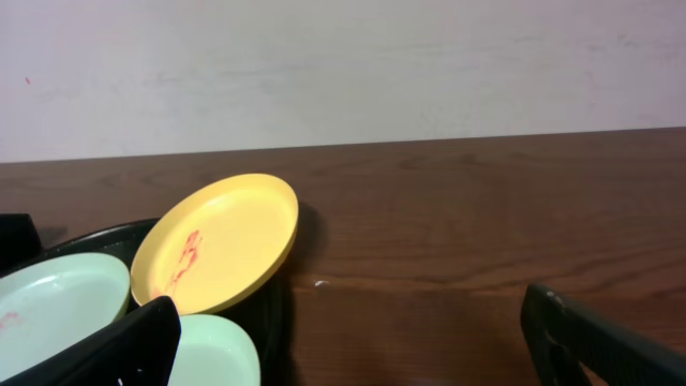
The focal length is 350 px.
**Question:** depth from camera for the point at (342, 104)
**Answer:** 58.3cm

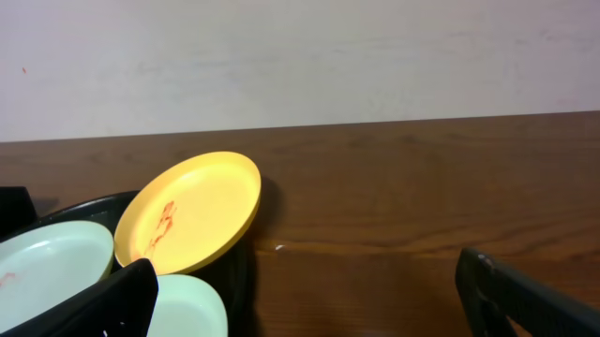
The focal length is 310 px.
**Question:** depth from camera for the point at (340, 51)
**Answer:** 53.8cm

